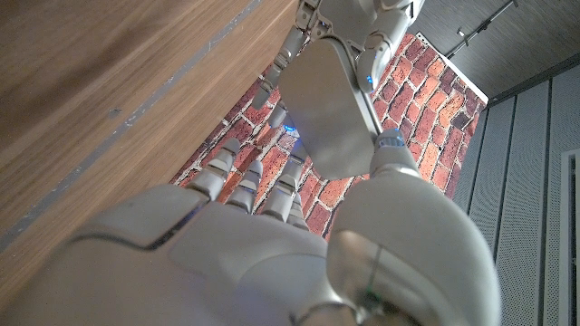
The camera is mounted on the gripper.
Of the point at (515,52) and the point at (214,95), which one is farther from the camera?
Answer: point at (515,52)
What's the z-distance of the point at (83,47) from the camera (m)?
Answer: 0.19
For this image, determine the depth of the point at (449,54). (Unit: m)
Answer: 1.55
Need depth of the point at (287,139) from the camera. (Unit: m)
Answer: 0.62
